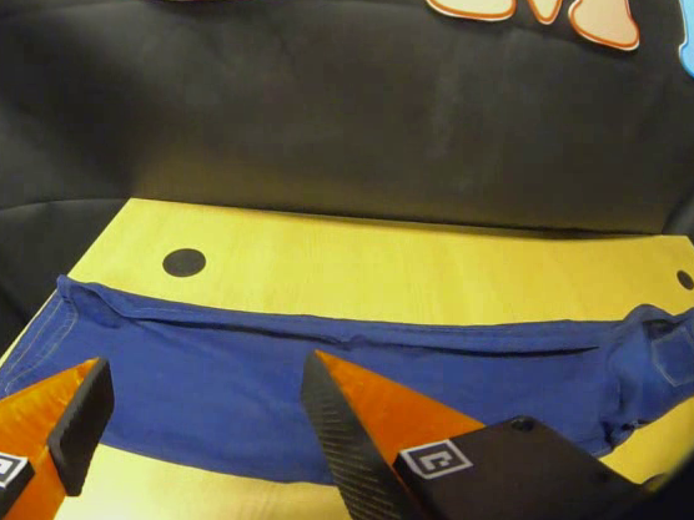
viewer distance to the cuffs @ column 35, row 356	0.188 m
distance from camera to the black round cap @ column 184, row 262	0.290 m
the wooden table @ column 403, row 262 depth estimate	0.318 m
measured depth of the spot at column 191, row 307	0.250 m
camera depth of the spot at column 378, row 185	0.307 m
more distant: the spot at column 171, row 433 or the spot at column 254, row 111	The spot at column 254, row 111
